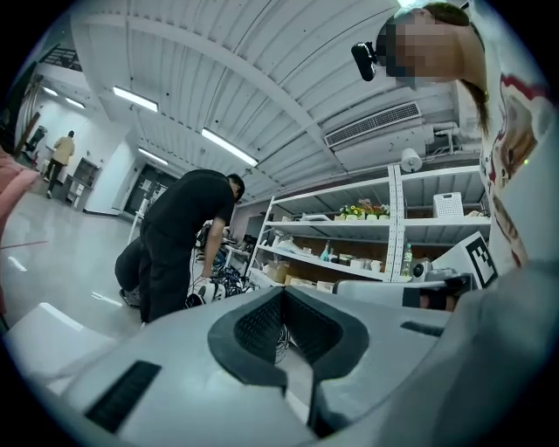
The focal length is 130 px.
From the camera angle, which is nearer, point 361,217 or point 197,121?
point 361,217

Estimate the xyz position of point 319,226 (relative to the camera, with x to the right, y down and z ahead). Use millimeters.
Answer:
(496, 69, 1614)

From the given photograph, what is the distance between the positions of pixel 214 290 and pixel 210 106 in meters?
2.857

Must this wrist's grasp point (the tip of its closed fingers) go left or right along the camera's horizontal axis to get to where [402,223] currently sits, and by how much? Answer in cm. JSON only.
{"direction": "right", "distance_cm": 91.4}

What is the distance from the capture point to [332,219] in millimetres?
1983

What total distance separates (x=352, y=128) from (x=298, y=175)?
1.874 m

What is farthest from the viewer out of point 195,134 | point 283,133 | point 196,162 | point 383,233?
point 196,162

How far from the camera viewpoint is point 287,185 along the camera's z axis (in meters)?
3.761

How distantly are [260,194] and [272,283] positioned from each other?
3860 mm

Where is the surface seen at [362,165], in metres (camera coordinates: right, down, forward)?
(1.262, -0.854, 1.749)

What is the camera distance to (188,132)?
240.0 cm

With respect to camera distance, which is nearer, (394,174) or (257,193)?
(394,174)

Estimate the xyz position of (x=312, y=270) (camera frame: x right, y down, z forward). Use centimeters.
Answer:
(49.2, 74.5, 189.7)

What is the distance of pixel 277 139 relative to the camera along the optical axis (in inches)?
87.49

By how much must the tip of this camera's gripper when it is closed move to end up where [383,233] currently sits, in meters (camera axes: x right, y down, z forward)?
(0.998, 0.068, 0.971)

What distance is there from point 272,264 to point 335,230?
3.070 ft

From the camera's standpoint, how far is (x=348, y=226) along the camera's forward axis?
123.8 centimetres

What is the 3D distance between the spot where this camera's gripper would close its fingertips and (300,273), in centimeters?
184.1

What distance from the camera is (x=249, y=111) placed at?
1.750 meters

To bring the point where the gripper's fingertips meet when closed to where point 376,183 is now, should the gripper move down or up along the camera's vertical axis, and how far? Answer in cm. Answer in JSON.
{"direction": "up", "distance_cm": 40.9}

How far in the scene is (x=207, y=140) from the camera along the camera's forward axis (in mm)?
2639

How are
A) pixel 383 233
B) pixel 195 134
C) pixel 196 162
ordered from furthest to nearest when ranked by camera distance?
pixel 196 162
pixel 195 134
pixel 383 233

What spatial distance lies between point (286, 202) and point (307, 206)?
13.94 inches

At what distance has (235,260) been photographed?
13.068 ft

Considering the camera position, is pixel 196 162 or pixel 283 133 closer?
pixel 283 133

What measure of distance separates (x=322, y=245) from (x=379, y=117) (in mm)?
1873

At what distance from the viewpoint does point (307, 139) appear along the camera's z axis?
6.661ft
